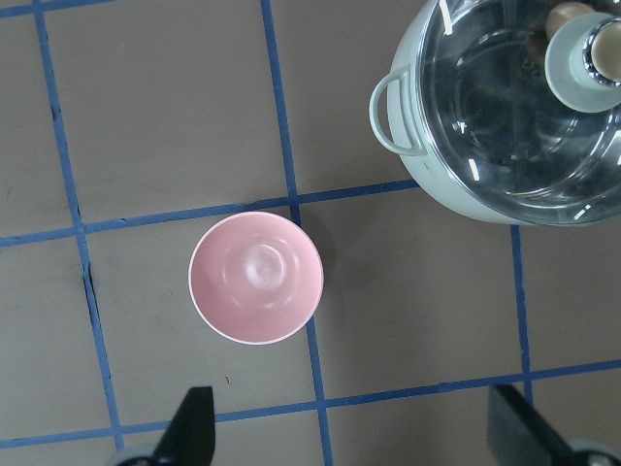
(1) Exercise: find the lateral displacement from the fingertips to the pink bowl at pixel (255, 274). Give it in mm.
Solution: Left by 76 millimeters
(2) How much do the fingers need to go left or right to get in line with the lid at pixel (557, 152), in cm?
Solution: Right by 21.9 centimeters
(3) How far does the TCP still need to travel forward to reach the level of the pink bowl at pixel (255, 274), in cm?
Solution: 33.5 centimeters
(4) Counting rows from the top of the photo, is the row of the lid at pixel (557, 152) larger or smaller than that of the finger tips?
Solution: Smaller
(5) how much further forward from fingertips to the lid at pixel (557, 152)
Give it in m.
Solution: 0.277 meters
